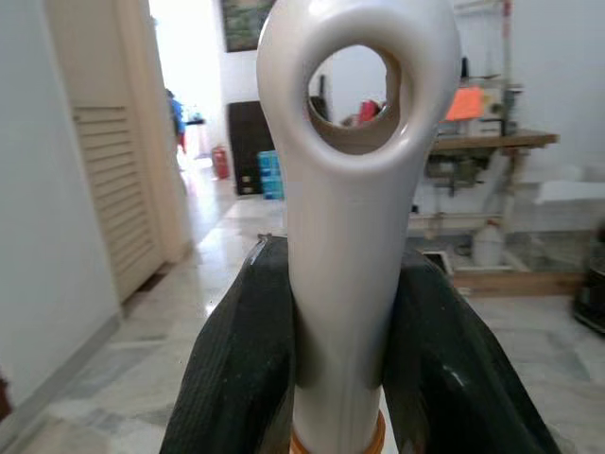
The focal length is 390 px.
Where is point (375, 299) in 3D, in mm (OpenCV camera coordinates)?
(12, 13, 69)

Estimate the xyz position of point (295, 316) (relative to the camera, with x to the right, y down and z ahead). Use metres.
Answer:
(-0.002, 0.017, 0.070)

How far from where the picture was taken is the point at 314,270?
0.065 meters

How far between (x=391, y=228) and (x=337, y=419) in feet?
0.154

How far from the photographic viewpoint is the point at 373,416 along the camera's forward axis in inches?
3.61

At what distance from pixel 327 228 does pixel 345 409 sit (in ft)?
0.146

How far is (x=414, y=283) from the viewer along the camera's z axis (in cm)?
7.5

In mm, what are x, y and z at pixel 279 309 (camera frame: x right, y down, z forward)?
(-5, 14, 65)

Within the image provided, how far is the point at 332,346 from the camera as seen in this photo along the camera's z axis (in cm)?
7.0

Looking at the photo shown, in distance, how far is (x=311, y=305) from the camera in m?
0.067

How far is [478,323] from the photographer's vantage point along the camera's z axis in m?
0.069

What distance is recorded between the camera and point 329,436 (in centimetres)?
8.8

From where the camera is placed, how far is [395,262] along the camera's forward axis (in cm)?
6.9

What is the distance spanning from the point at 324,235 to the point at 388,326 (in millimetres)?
26

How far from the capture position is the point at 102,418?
40.52 inches
